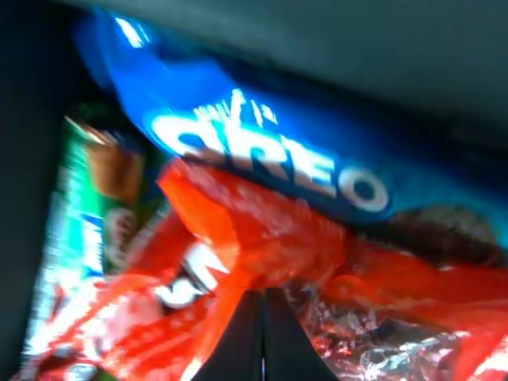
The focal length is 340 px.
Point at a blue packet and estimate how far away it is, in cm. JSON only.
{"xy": [342, 155], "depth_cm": 10.9}
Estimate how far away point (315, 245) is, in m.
0.116
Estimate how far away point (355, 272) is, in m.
0.115
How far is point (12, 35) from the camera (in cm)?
9.5
